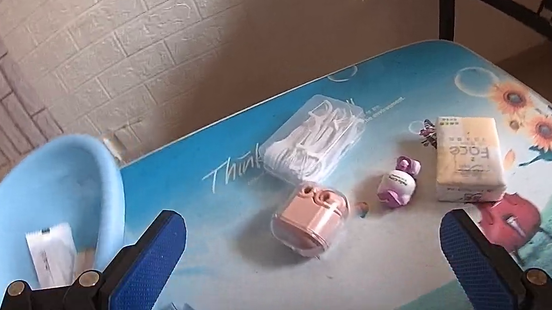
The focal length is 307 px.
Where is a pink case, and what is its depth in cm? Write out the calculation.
Position in the image: (311, 224)
Opposite edges: (291, 248), (329, 188)
Span in the image = sqrt((329 - 291)^2 + (248 - 188)^2) = 71 px
Physical span ≈ 4.4 cm
Distance from the camera = focal length * physical span / span in the image = 307 * 4.4 / 71 = 19.0 cm
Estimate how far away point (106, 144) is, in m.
0.72
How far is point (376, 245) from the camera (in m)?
0.18
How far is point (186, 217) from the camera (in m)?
0.23
